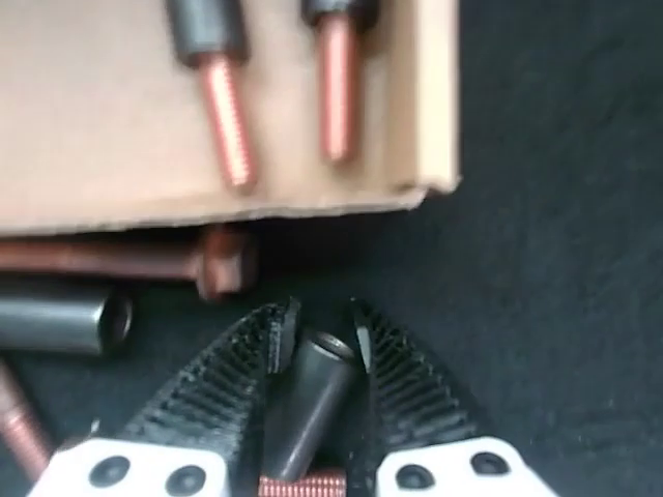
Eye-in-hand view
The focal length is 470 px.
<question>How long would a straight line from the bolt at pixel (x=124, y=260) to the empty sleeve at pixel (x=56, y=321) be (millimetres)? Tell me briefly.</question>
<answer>It comes to 21 millimetres.</answer>
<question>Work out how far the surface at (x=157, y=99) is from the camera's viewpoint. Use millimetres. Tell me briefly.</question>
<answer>124 millimetres from the camera.</answer>
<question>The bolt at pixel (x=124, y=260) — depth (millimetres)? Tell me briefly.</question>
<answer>It's roughly 113 millimetres from the lens.</answer>
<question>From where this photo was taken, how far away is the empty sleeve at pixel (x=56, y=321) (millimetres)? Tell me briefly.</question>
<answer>Around 111 millimetres.</answer>
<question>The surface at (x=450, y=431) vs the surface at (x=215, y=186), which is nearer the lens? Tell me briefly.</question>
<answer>The surface at (x=450, y=431) sits closer.</answer>
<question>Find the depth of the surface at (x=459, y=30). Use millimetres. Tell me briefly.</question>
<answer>Depth: 116 millimetres.</answer>
